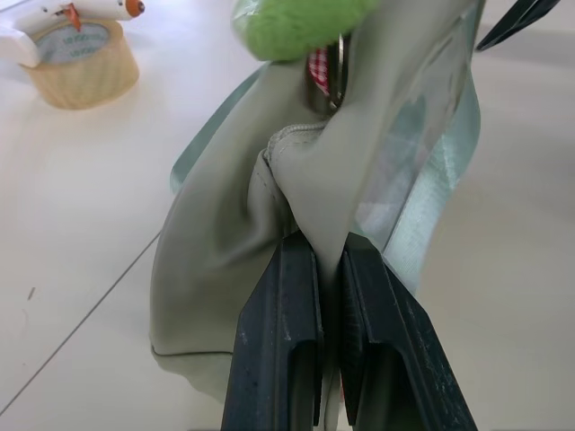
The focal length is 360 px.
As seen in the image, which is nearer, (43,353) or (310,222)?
(310,222)

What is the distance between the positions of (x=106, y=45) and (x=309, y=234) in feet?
1.280

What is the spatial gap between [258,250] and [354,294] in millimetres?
36

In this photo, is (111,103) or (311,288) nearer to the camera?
(311,288)

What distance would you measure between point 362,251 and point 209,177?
45mm

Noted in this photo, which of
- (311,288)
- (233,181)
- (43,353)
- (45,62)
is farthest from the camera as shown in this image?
(45,62)

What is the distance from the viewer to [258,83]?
0.112 metres

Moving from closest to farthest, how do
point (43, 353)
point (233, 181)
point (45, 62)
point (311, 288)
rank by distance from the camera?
point (311, 288), point (233, 181), point (43, 353), point (45, 62)

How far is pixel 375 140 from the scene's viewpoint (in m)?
0.085

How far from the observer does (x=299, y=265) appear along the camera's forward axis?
7.2cm

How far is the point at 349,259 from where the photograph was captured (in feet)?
0.242

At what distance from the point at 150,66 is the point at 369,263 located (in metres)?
0.434

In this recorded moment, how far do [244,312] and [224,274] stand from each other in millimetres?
33

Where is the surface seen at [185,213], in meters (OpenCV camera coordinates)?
(-0.027, -0.001, 0.094)

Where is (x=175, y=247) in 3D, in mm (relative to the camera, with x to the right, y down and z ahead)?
(-30, 8, 94)

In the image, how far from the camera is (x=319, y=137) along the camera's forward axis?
87 mm

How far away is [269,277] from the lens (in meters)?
0.072

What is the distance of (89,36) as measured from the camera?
1.215 feet

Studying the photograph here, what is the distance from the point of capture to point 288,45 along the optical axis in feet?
0.357

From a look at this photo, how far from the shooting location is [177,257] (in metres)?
0.094

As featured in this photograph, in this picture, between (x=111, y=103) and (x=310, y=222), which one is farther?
(x=111, y=103)

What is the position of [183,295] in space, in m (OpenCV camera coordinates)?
(-0.028, 0.021, 0.097)

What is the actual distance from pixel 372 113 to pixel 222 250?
5.2 centimetres
